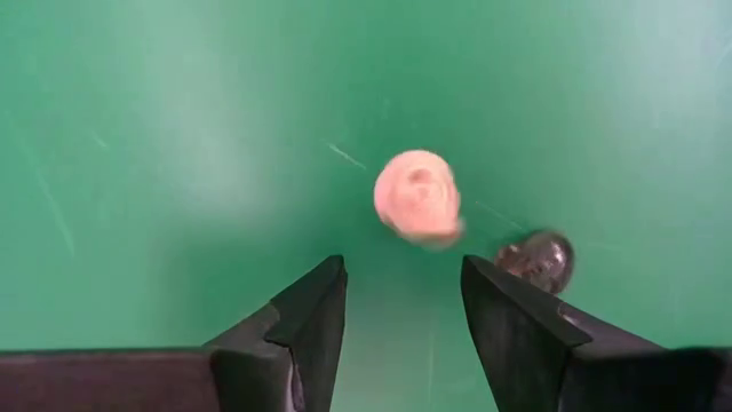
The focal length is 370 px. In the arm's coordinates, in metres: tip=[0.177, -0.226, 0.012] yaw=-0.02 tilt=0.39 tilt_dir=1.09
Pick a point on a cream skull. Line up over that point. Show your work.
Cream skull: at (418, 197)
Going straight down, the gripper lands at: (394, 267)
Offset right in the image ≈ 0.007 m
Offset up in the image ≈ 0.022 m
Image right, in the arm's axes = (cos(yaw), sin(yaw)) = (cos(-0.02), sin(-0.02)) = (1.000, -0.020)
Image up, in the arm's axes = (-sin(yaw), cos(yaw)) = (0.020, 1.000)
Move = offset right * image right + offset up * image up = 0.007 * (1.000, -0.020) + 0.022 * (0.020, 1.000) = (0.007, 0.022) m
New position = tip + move = (0.177, -0.226) + (0.007, 0.022) = (0.184, -0.204) m
Distance to move = sqrt(0.007^2 + 0.022^2) = 0.023 m
Lined up before the move (within 0.02 m)? 0.023 >= 0.02, so no
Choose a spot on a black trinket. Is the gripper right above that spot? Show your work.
Black trinket: at (535, 258)
Going straight down, the gripper lands at: (394, 267)
Offset right in the image ≈ 0.044 m
Offset up in the image ≈ 0.003 m
Image right, in the arm's axes = (cos(yaw), sin(yaw)) = (cos(-0.02), sin(-0.02)) = (1.000, -0.020)
Image up, in the arm's axes = (-sin(yaw), cos(yaw)) = (0.020, 1.000)
Move = offset right * image right + offset up * image up = 0.044 * (1.000, -0.020) + 0.003 * (0.020, 1.000) = (0.044, 0.002) m
New position = tip + move = (0.177, -0.226) + (0.044, 0.002) = (0.221, -0.224) m
Distance to move = sqrt(0.044^2 + 0.002^2) = 0.044 m
Lined up (within 0.02 m)? 0.044 >= 0.02, so no
